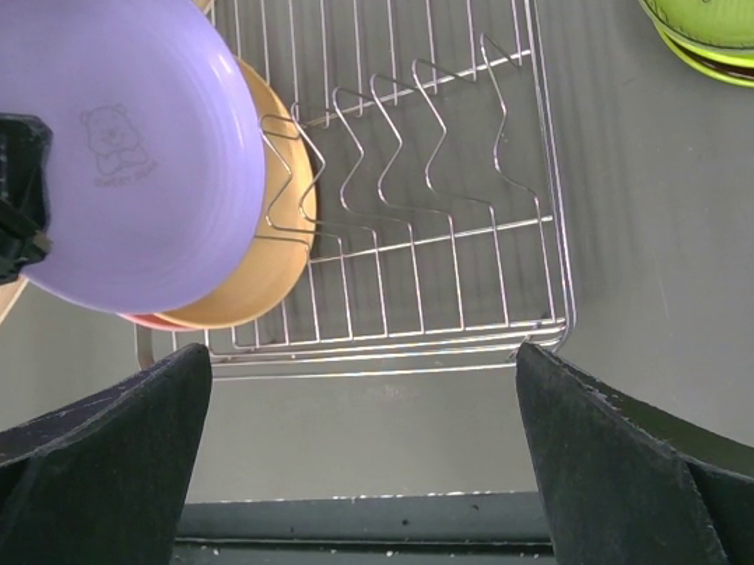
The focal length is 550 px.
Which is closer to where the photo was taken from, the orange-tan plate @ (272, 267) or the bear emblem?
bear emblem
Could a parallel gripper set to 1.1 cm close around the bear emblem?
no
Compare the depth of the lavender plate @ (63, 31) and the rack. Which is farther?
rack
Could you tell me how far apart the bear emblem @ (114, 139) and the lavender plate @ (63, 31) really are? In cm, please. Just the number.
5.8
